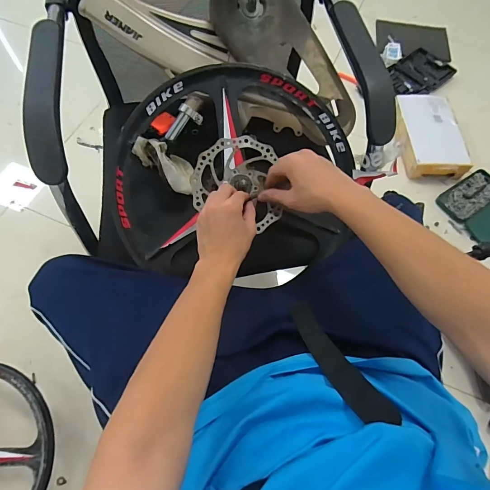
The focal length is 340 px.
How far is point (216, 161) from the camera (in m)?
0.530
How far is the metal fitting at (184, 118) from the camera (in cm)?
64.5
